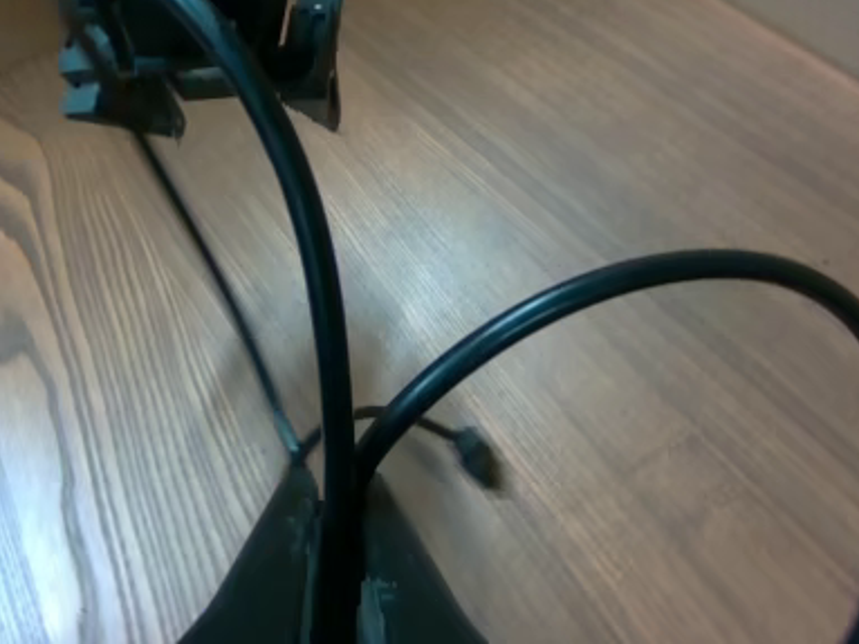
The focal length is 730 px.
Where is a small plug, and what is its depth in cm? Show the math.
Pixel: (483, 465)
Opposite edges: (458, 431), (501, 489)
Apparent size = √((501 − 458)² + (489 − 431)²) = 72 px
True size ≈ 3.9 cm
Depth = focal length × true size ÷ apparent size = 730 × 3.9 ÷ 72 = 39.5 cm
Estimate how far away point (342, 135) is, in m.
0.59
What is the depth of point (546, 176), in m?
0.53
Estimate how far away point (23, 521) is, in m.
0.45
